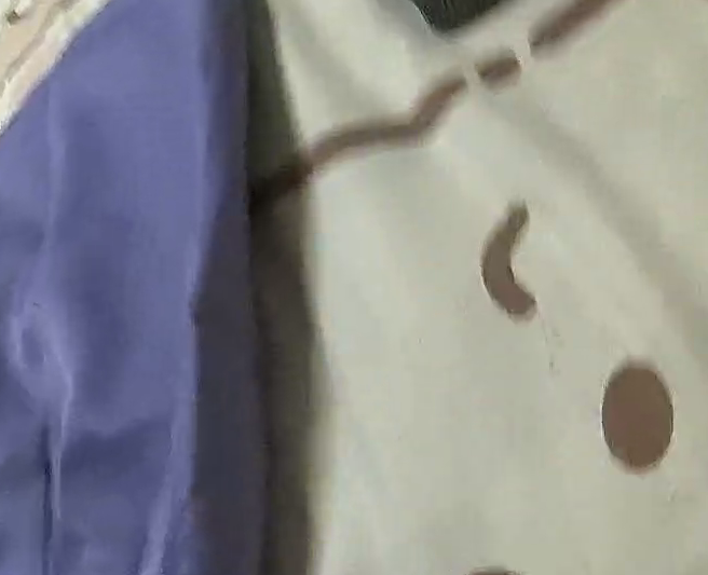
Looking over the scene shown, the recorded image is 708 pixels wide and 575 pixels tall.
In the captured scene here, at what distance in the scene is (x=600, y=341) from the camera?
0.378 ft

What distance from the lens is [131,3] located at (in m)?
0.290

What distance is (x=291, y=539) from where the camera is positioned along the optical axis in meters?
0.139

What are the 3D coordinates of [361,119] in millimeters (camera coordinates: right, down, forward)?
(4, -47, 182)

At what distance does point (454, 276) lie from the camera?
0.466 feet

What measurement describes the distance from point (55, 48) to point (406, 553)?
0.390 meters

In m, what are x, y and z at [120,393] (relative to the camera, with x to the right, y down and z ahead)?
(-0.068, 0.030, 0.186)

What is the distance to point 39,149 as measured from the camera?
0.308 meters

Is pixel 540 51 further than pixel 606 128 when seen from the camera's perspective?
Yes

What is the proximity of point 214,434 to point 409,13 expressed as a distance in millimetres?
132

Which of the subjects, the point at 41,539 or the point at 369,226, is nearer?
the point at 369,226

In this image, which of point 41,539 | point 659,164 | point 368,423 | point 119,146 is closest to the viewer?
point 659,164

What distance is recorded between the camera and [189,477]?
13.4 centimetres

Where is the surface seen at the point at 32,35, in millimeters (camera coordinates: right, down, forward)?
(-218, -201, 433)

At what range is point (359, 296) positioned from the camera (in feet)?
0.515

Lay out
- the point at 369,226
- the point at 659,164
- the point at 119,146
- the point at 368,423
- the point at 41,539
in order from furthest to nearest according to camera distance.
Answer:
1. the point at 119,146
2. the point at 41,539
3. the point at 369,226
4. the point at 368,423
5. the point at 659,164

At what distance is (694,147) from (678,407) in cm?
5.0

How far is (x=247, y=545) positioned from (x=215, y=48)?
0.155 m

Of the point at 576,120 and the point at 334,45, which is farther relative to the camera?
the point at 334,45

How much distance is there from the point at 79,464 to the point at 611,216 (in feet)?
0.524

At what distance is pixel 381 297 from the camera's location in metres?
0.153

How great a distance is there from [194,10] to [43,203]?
12.1 centimetres

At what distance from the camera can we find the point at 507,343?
0.128 meters
